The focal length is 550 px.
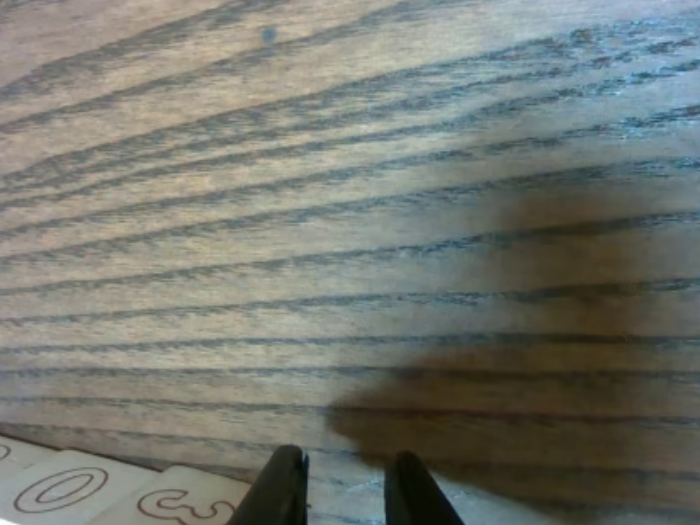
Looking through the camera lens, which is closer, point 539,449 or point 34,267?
point 539,449

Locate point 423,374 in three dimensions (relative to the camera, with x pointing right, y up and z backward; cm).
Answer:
(1.4, -2.1, -10.1)

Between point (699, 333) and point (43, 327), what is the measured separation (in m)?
0.139

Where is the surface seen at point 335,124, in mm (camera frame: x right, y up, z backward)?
(-3, 26, -104)

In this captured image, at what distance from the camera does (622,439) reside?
0.090 m

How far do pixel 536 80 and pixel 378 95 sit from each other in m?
0.028

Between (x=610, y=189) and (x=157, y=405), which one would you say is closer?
(x=610, y=189)

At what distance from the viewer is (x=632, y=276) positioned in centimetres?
8.8

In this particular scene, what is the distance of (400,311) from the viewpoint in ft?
0.335

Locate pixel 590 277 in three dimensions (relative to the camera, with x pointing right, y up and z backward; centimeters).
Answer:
(4.0, -0.3, -9.0)

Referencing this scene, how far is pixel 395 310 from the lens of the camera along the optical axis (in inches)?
4.03

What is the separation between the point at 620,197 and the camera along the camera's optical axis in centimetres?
8.8

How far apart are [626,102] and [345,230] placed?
0.170 ft

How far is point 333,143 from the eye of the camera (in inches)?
4.11

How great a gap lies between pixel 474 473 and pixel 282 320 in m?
0.047

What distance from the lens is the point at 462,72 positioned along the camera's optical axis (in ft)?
0.313

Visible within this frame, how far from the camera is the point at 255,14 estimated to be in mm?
108

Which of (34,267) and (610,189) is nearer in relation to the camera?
(610,189)

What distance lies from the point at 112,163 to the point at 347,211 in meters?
0.057

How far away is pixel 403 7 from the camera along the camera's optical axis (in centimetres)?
9.8

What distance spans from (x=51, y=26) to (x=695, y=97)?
131 mm
